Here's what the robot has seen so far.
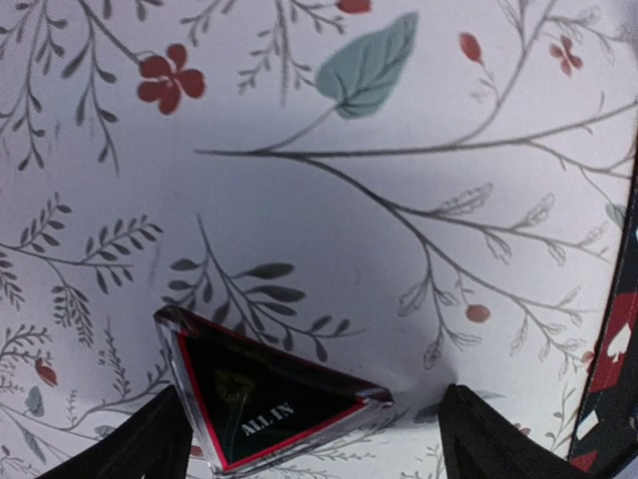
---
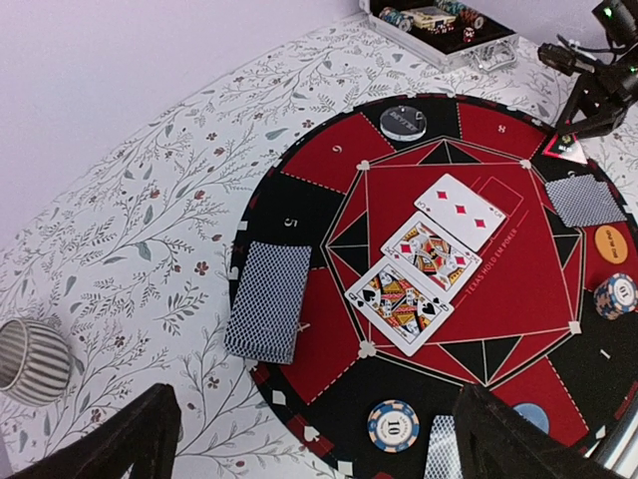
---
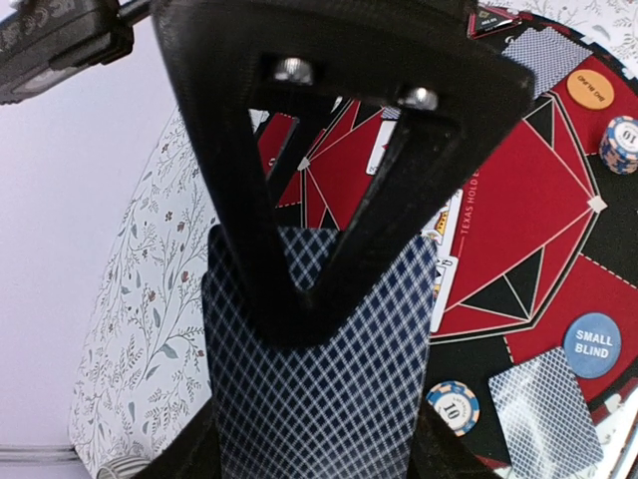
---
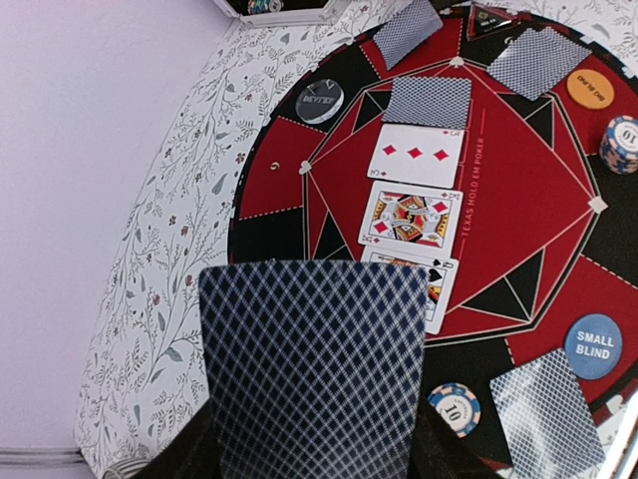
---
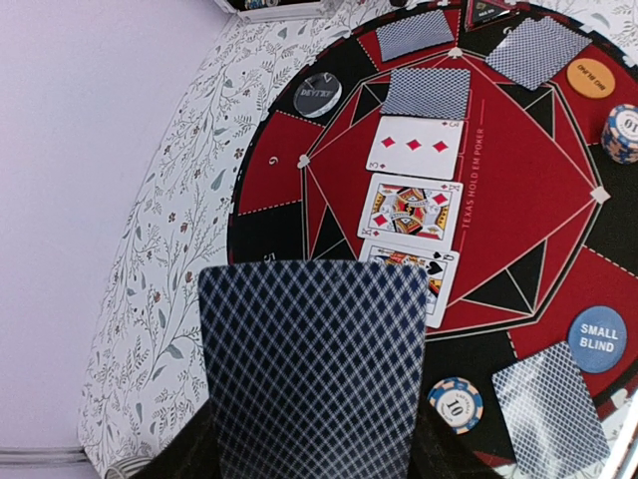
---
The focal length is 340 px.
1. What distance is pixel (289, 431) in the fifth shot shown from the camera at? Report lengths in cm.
7.1 cm
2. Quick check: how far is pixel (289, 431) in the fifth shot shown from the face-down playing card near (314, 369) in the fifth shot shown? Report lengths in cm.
1.8 cm
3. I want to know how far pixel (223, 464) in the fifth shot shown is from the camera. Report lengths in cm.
7.1 cm
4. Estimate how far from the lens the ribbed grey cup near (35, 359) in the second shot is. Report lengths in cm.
25.0 cm
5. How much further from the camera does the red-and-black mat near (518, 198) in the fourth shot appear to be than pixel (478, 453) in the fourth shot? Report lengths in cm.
4.3 cm
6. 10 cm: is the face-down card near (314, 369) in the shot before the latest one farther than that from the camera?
no
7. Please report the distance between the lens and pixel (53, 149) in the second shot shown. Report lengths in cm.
42.4 cm
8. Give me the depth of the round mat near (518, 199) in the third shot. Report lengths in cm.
24.3 cm
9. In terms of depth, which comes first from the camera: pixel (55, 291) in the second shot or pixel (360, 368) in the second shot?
pixel (360, 368) in the second shot
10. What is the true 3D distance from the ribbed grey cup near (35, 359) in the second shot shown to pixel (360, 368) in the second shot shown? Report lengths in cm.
32.6 cm
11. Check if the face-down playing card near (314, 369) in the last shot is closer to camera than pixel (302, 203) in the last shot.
yes
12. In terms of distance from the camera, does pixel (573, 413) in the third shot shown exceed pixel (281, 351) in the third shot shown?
yes
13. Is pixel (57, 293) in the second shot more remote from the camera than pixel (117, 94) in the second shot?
no
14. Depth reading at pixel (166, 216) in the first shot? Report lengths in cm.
8.1 cm
